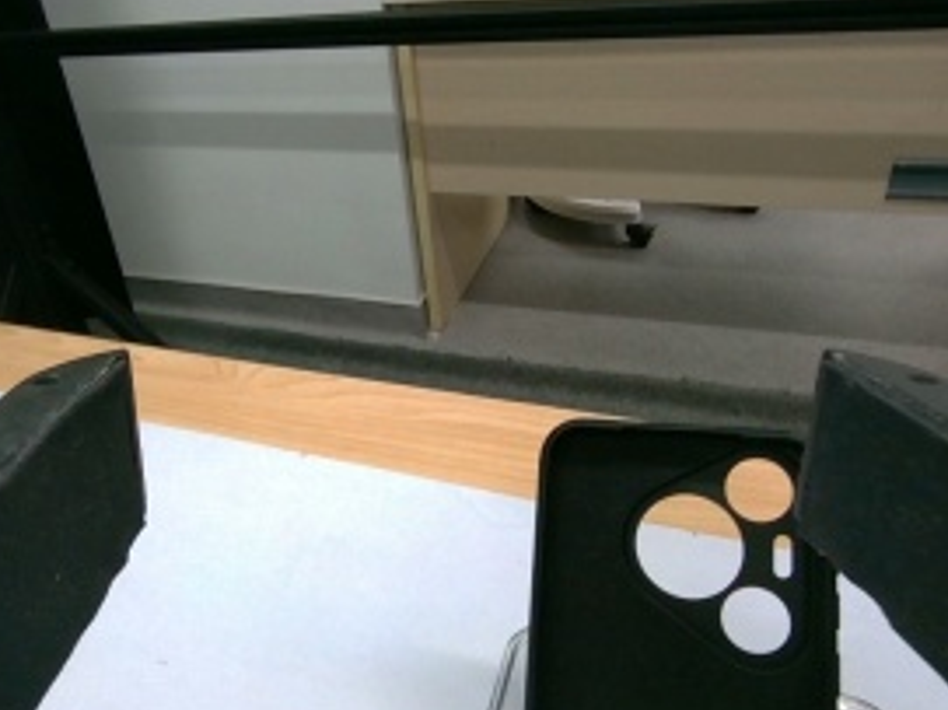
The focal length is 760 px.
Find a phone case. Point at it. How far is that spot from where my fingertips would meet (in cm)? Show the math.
Where the fingertips would meet: pixel (463, 393), depth ≈ 11.2 cm
Phone case: pixel (680, 613), depth ≈ 21.0 cm
Ahead = object depth − fingertip depth = 21.0 − 11.2 = 9.8 cm
Right of the fingertips ≈ 6.8 cm
Down from the fingertips ≈ 6.8 cm
Total distance = √(ahead² + right² + down²) = √(9.8² + 6.8² + 6.8²) = 13.7 cm
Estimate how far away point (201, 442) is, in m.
0.433
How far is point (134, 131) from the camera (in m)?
1.647
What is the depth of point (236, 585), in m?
0.343
